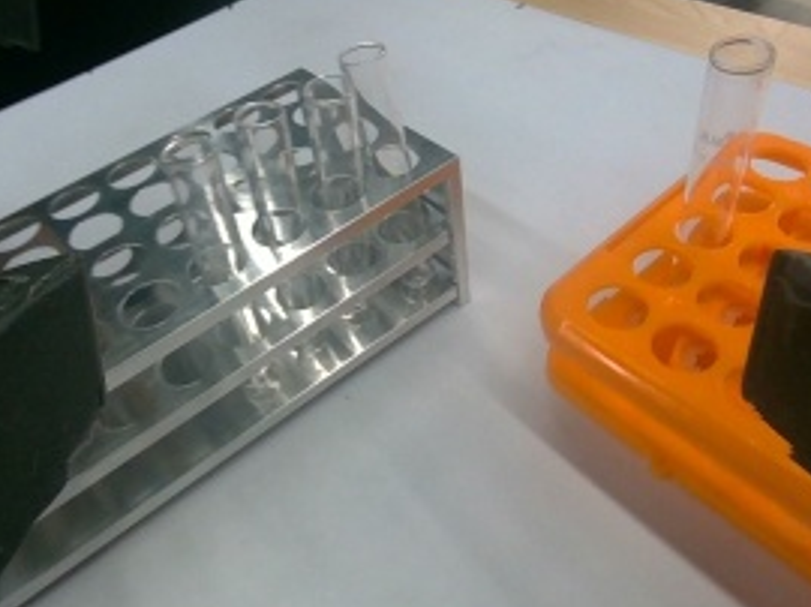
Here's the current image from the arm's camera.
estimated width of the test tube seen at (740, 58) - 0.6 inches
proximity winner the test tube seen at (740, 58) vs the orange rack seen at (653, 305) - the test tube
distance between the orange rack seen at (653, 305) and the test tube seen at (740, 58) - 2.8 inches
